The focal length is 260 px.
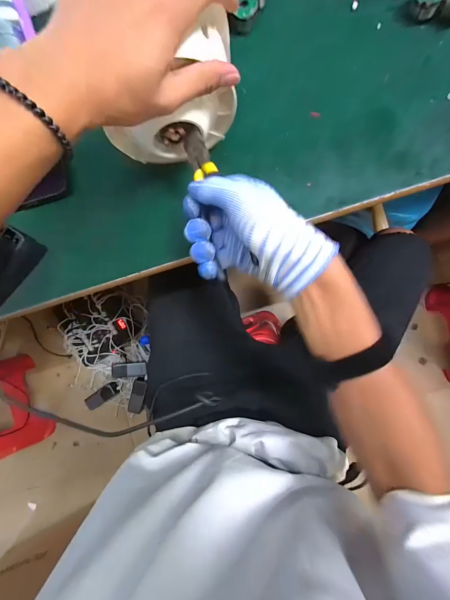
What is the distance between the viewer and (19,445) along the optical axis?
3.164ft

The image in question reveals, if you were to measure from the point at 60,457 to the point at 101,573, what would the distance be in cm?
121.3

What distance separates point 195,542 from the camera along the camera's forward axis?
210mm

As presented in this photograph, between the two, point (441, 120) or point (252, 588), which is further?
point (441, 120)

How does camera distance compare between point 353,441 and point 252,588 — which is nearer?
point 252,588

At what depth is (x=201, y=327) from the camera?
467mm

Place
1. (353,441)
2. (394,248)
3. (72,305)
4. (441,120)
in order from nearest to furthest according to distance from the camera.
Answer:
(353,441), (441,120), (394,248), (72,305)

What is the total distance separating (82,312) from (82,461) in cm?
64.7

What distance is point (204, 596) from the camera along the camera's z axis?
0.572ft

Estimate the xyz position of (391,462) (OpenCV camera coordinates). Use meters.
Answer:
(0.147, 0.145, 0.232)

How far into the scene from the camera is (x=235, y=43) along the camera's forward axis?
33.4 cm

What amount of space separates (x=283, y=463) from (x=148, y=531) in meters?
0.23

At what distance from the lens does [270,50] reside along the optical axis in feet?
1.07

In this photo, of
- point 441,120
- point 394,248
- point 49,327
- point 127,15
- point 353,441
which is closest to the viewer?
point 127,15

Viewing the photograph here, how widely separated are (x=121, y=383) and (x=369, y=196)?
1082mm

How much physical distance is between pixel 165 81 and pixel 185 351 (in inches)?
14.30

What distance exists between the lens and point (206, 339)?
46.4 centimetres

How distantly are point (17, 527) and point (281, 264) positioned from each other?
5.049ft

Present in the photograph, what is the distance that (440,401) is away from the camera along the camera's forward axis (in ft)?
3.50

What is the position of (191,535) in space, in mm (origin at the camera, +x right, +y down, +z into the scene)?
(-29, 200, 214)

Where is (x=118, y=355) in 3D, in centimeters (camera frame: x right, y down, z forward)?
(-44.3, 23.1, 106.3)

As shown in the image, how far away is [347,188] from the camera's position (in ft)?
0.99

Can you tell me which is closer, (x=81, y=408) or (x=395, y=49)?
(x=395, y=49)
